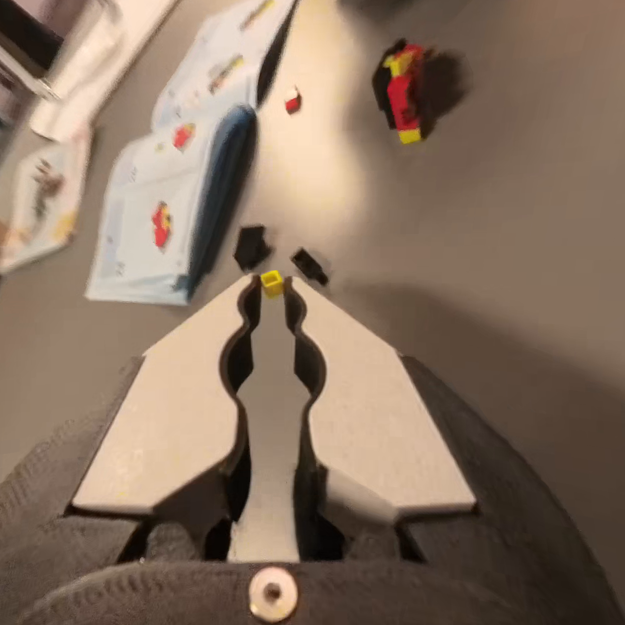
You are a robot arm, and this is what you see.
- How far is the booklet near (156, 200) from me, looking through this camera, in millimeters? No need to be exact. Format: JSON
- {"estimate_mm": 241}
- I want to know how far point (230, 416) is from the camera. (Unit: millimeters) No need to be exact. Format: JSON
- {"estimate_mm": 78}
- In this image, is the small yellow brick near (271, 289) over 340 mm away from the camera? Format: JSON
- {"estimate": false}
